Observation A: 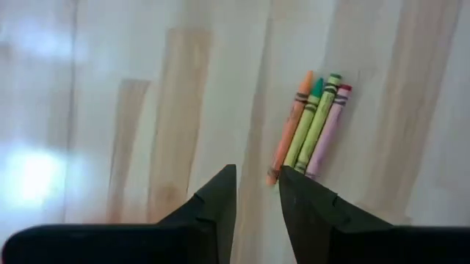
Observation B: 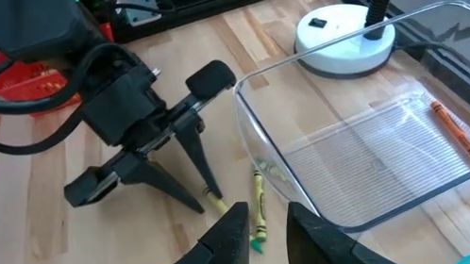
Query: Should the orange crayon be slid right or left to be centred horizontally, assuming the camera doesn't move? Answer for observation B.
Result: left
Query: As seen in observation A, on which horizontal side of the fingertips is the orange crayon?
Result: right
